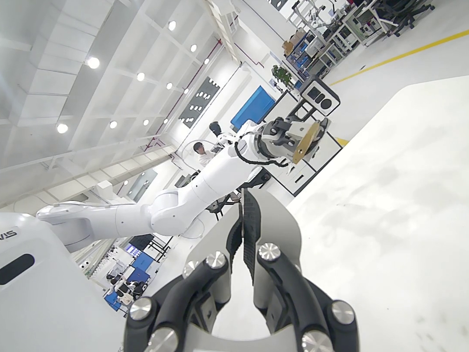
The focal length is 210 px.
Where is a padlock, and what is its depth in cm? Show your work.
Position in the image: (304, 143)
Opposite edges: (294, 163), (317, 123)
Span in the image = √((317 − 294)² + (163 − 123)²) = 46 px
Actual span ≈ 5.8 cm
Depth = focal length × actual span / span in the image = 210 × 5.8 / 46 = 26.5 cm
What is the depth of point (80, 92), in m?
3.60
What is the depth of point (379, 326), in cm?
23.5
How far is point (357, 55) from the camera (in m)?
4.74
